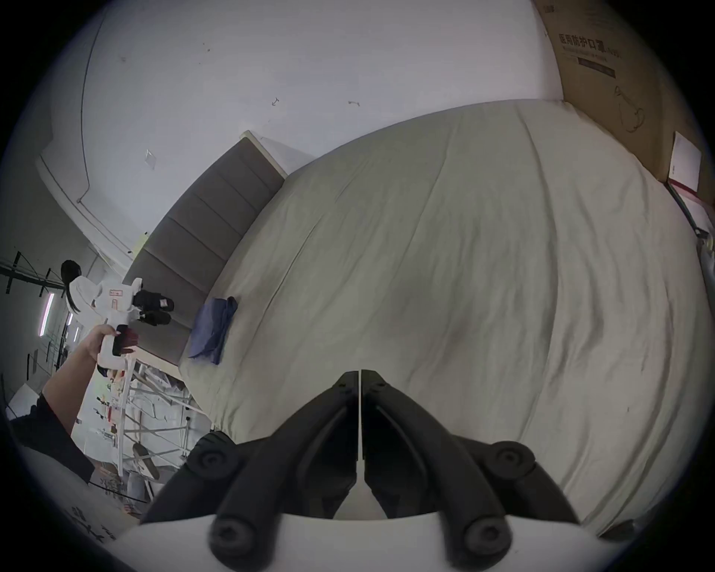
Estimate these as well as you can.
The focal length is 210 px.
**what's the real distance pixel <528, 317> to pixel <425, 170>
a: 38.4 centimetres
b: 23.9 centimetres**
a: 38.4 centimetres

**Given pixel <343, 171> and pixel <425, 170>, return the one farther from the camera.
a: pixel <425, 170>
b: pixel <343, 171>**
b: pixel <343, 171>

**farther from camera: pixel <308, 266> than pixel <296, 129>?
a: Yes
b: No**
b: No

